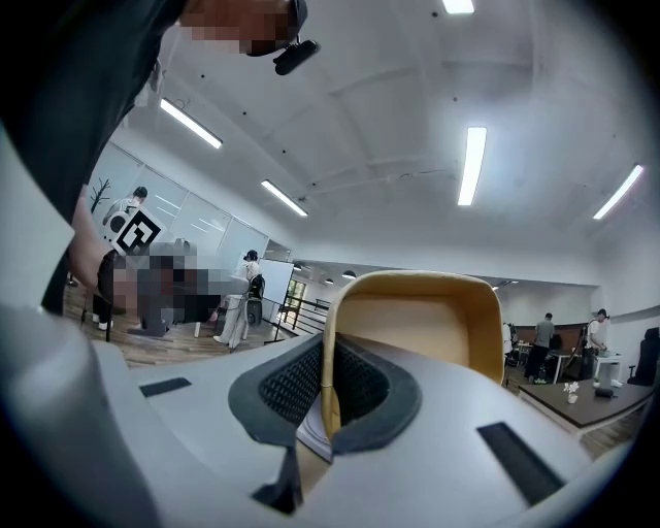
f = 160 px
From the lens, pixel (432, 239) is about 3.1 m away.
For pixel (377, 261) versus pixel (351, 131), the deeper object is pixel (377, 261).
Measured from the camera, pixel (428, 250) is 3.0 m away.
